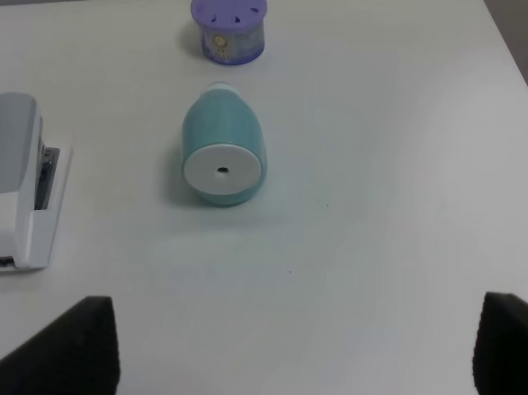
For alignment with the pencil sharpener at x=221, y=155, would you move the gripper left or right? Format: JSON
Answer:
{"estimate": "left"}
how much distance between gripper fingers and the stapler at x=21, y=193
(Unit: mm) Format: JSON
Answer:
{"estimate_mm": 338}
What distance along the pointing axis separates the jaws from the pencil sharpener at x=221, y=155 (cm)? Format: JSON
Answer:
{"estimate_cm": 27.8}
